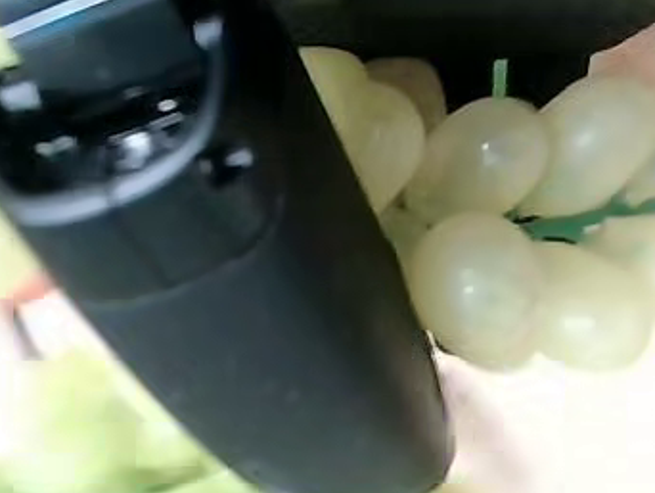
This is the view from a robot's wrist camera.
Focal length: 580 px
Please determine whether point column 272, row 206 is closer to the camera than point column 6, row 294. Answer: yes
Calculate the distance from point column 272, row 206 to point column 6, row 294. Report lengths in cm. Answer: 6.0 cm
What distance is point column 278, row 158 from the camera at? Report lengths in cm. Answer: 5.3 cm
